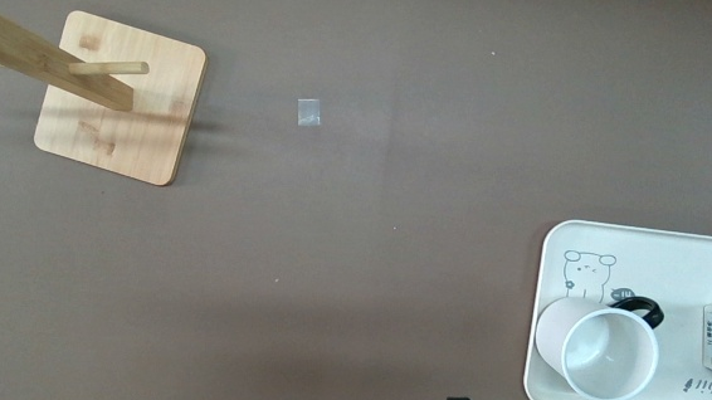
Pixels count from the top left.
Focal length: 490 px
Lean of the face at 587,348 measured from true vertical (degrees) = 86
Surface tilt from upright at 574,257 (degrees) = 89
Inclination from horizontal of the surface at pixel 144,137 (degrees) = 0
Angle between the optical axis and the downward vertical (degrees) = 2
